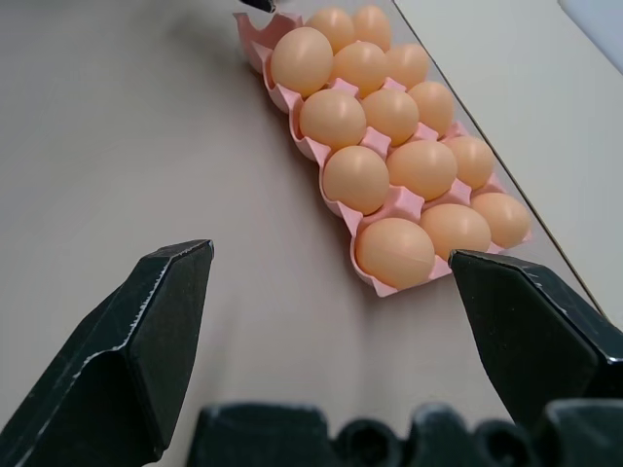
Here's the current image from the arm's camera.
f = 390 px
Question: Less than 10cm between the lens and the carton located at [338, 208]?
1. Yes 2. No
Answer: 2

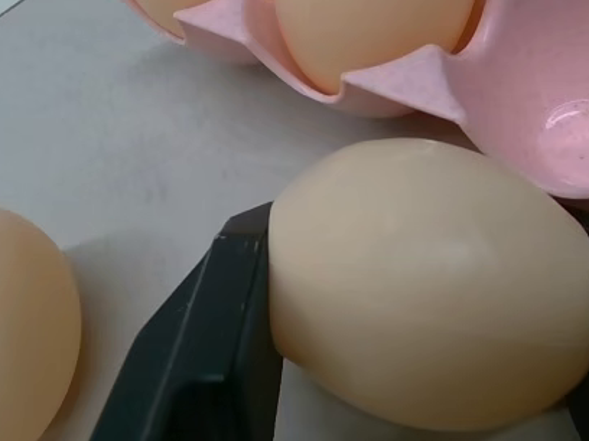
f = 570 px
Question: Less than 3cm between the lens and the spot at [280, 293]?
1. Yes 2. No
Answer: 2

